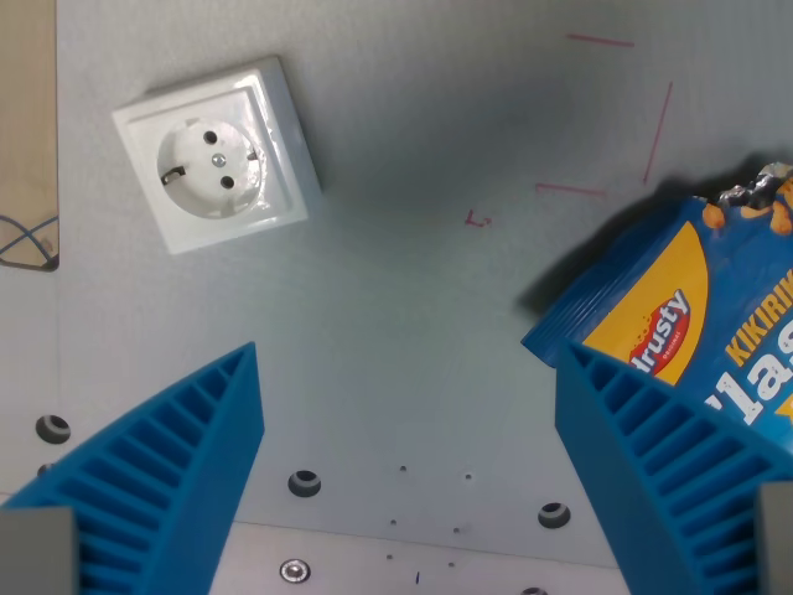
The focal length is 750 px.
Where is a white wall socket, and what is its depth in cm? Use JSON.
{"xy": [216, 148], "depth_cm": 31.1}
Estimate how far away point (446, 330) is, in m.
0.38
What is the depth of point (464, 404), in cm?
39.4
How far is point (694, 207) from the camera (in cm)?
32.2
